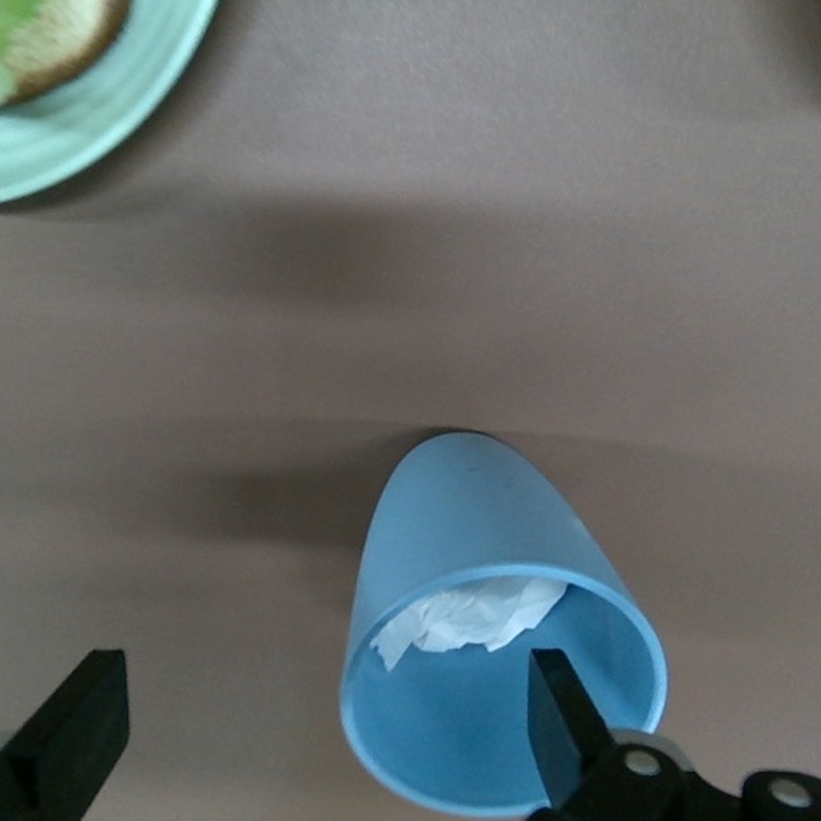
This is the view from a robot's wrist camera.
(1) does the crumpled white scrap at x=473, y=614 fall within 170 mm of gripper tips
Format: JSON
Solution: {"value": true}
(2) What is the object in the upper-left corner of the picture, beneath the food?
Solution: It is a pale green plate.
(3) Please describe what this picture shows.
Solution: A black gripper is positioned over a greyish-brown surface, with one finger at the opening of a blue cup holding crumpled white material, while a pale green plate with food on it is partly visible in a corner.
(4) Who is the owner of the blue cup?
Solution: The photo does not indicate this.
